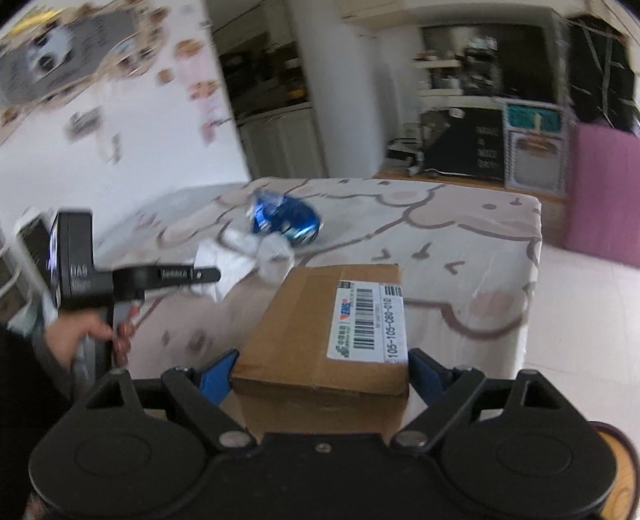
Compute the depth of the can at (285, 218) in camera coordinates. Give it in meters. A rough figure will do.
0.40 meters
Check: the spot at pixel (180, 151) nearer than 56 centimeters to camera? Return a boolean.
false
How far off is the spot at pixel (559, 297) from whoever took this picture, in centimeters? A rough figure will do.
112 centimeters
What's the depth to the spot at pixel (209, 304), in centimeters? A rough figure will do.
37 centimeters
